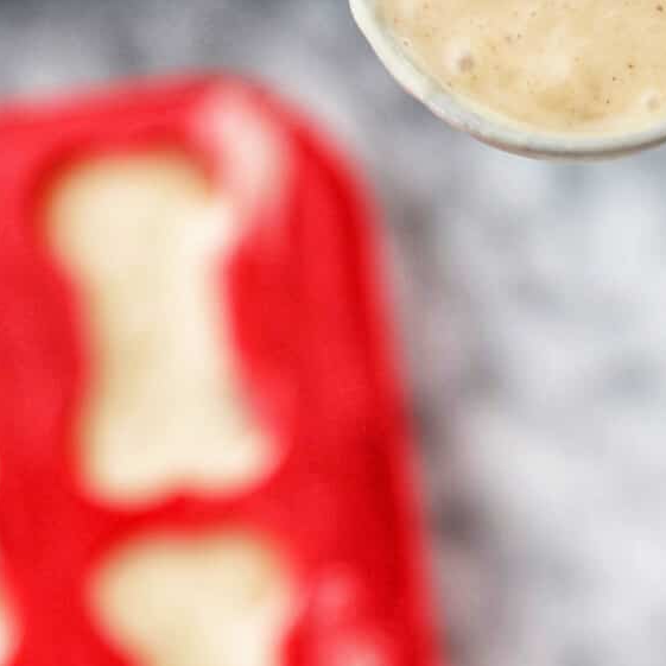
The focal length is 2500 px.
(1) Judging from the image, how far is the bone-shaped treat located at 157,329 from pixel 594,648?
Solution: 75 millimeters
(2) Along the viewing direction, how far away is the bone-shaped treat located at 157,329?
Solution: 339 millimeters
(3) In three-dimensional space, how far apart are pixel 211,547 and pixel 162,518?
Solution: 10 millimeters
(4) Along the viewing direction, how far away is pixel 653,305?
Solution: 349 millimeters
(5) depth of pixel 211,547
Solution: 339 millimeters
